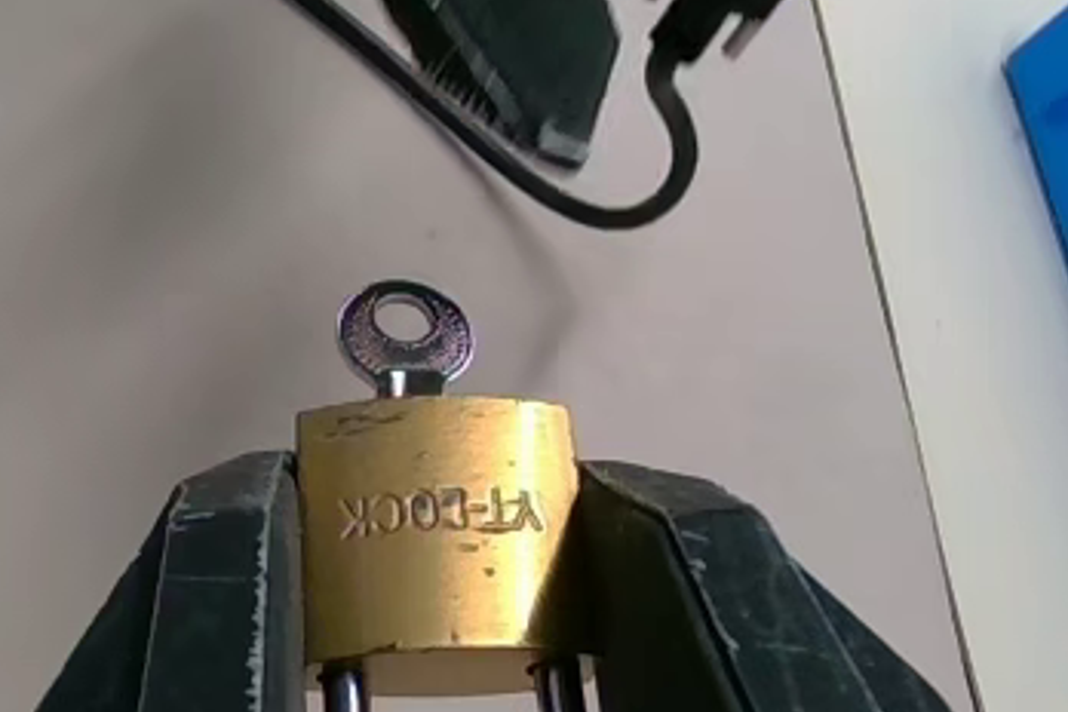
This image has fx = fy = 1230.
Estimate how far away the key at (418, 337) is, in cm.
11.8
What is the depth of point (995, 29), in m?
0.526
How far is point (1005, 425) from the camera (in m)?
0.378
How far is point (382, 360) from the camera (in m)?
0.113
